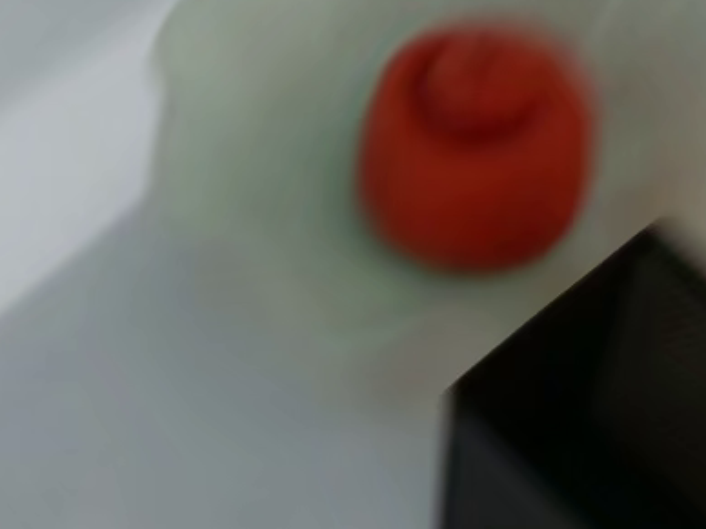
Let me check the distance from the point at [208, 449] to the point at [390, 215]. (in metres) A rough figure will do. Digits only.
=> 0.10
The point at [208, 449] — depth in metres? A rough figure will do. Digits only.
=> 0.38
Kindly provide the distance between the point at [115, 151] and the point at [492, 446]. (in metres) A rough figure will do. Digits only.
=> 0.25
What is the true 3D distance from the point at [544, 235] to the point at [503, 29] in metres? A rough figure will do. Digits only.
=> 0.07
